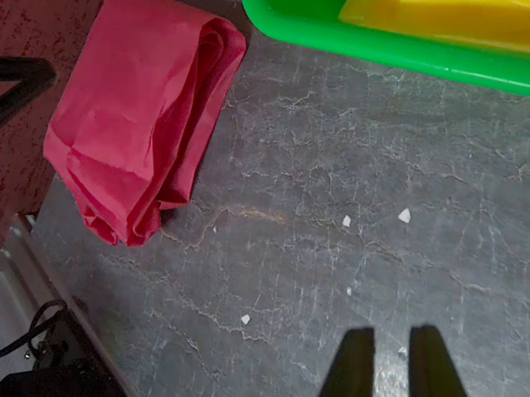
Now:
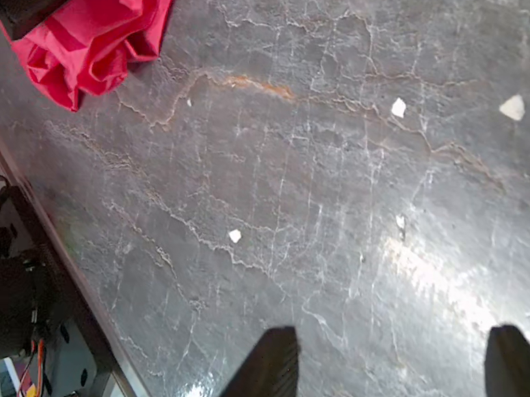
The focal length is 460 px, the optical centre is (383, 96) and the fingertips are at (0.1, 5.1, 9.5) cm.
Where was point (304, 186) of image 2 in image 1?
[292, 277]
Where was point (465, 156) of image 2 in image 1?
[382, 246]
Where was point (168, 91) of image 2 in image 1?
[199, 223]
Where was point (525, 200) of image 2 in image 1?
[413, 267]
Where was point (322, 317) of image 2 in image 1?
[303, 364]
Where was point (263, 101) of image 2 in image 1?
[265, 224]
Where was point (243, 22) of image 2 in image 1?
[253, 173]
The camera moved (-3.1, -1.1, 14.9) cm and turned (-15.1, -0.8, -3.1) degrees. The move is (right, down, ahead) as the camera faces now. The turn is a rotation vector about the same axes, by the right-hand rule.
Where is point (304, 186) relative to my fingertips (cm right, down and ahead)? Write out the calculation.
Same point in image 1: (292, 277)
Lens distortion: small, but non-square pixels can throw off triangulation
Depth by eye ~ 22.1 cm
Right of the camera ~ -3.8 cm
Down from the camera ~ 4.1 cm
Offset = (right, down, depth) - fingertips = (-3.8, 4.1, 22.1) - (0.1, 5.1, 9.5) = (-3.9, -1.0, 12.6) cm
Would the fingertips close on that exact spot? no
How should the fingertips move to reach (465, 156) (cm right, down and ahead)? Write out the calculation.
Same point in image 1: (382, 246)
Lens distortion: small
Without the rotation = (382, 246) rotated by (15.1, 0.8, 3.1) degrees = (384, 120)
Disparity in x = 384 - 465 = -81 px
Pixels from centre = 384 - 383 = 1 px
Depth = (focal length * move right - pixels from centre * move ahead) / disparity = (460 * (-3.1) - 1 * 14.9) / (-81) = (-1426 - 14.9) / (-81) = -1440.9 / (-81) = 17.8 cm
Right of the camera = (x - centre x) * depth / focal length = (465 - 383) * 17.8 / 460 = 3.2 cm
Down from the camera = (y - centre y) * depth / focal length = (156 - 96) * 17.8 / 460 = 2.3 cm
Offset = (right, down, depth) - fingertips = (3.2, 2.3, 17.8) - (0.1, 5.1, 9.5) = (3.1, -2.8, 8.3) cm
Would the fingertips close on that exact spot? no
